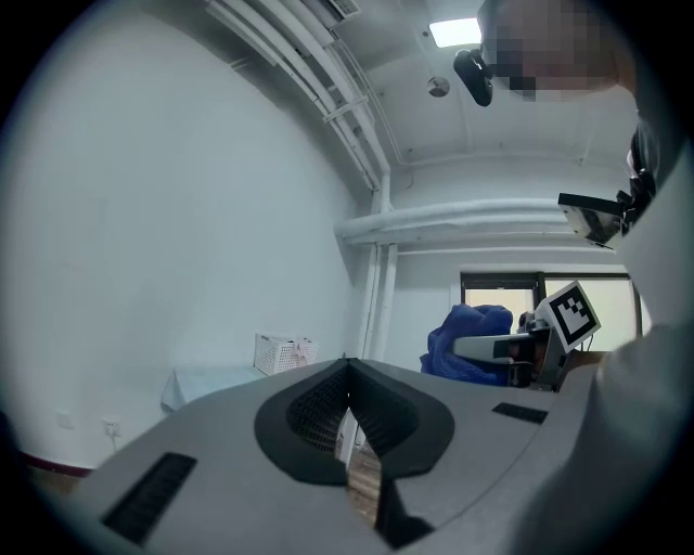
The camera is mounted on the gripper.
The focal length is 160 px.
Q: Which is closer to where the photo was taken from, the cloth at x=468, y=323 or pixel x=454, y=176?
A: The cloth at x=468, y=323.
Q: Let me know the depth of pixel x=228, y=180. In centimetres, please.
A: 74.9cm.
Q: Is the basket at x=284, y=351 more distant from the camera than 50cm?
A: Yes.
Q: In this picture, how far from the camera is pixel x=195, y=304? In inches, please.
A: 25.2in.
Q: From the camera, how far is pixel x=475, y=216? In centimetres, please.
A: 102.9cm.
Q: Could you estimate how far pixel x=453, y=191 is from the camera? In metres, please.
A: 1.492m.
